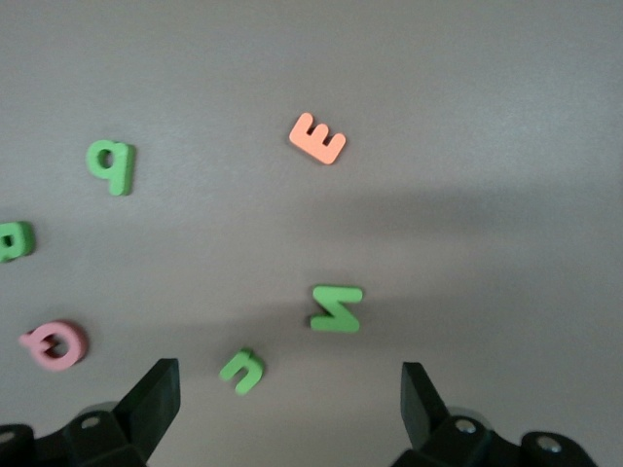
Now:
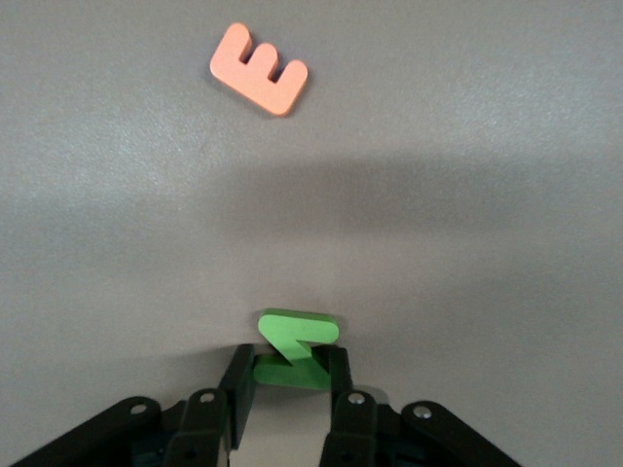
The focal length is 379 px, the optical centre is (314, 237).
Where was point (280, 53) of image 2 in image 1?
[330, 129]
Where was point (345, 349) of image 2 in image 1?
[364, 309]
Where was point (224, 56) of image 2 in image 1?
[298, 131]
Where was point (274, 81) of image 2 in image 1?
[326, 145]
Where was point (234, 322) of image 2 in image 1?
[295, 289]
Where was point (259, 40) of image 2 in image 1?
[318, 121]
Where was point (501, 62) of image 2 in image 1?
[463, 133]
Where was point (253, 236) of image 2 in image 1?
[309, 236]
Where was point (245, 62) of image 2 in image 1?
[310, 134]
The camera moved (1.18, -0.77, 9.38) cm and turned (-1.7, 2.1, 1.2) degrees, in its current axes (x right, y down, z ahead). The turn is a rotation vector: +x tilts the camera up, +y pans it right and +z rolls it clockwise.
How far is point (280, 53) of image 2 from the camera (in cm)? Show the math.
Same point in image 1: (330, 129)
Lens distortion: small
Without the rotation = (330, 129) rotated by (1.7, -2.1, -1.2) degrees = (314, 117)
Parallax in y = 117 - 53 = 64 px
Pixels from centre = 117 - 237 = -120 px
Depth = (focal length · move down - pixels from centre · move ahead) / parallax = (379 · (-0.77) - (-120) · 9.38) / 64 = (-291.83 - (-1125.6)) / 64 = 833.77 / 64 = 13.0 cm
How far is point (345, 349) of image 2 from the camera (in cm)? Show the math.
Same point in image 1: (364, 309)
Lens distortion: small
Without the rotation = (364, 309) rotated by (1.7, -2.1, -1.2) degrees = (351, 296)
Parallax in y = 296 - 349 = -53 px
Pixels from centre = 296 - 237 = 59 px
Depth = (focal length · move down - pixels from centre · move ahead) / parallax = (379 · (-0.77) - 59 · 9.38) / (-53) = (-291.83 - 553.42) / (-53) = -845.25 / (-53) = 15.9 cm
